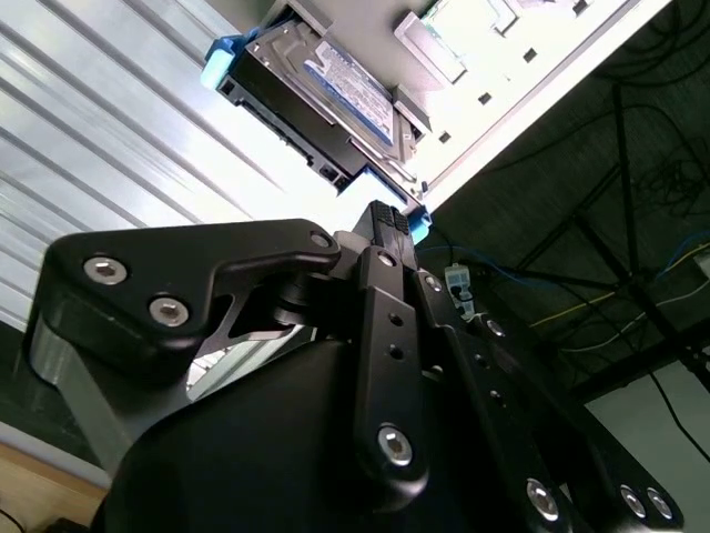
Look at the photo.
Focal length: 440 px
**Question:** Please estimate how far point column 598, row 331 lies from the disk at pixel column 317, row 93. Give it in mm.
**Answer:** Estimated: 1564 millimeters.

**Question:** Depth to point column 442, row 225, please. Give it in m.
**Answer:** Looks like 1.308 meters.

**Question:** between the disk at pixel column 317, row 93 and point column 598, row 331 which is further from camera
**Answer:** Looks like point column 598, row 331.

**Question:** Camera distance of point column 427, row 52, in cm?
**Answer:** The depth is 29.3 centimeters.

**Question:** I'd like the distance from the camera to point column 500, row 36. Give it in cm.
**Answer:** I'd estimate 29.0 centimeters.

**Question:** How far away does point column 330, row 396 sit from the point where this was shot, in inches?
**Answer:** 3.1 inches from the camera.

